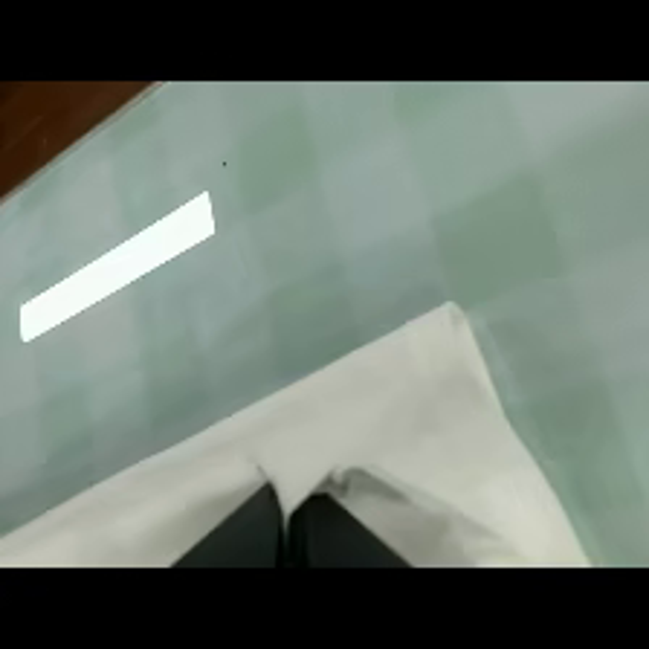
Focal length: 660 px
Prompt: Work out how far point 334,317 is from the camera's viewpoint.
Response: About 266mm.

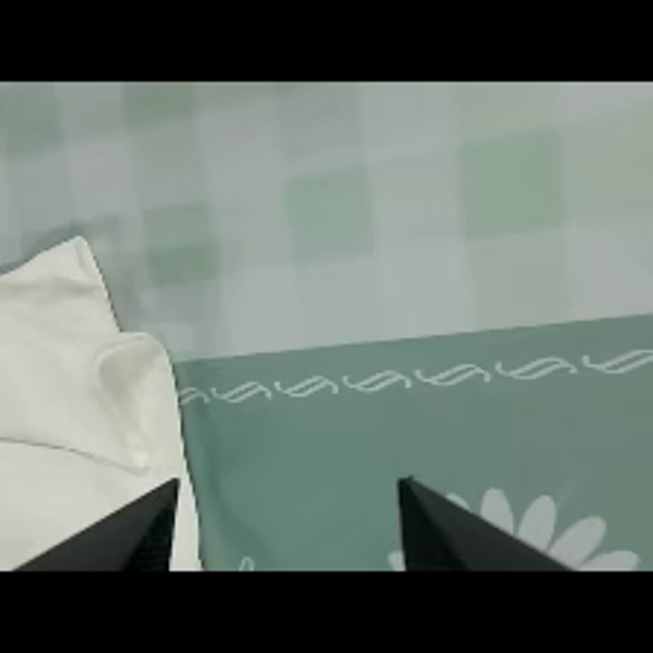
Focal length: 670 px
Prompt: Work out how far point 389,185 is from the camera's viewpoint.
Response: About 303mm.

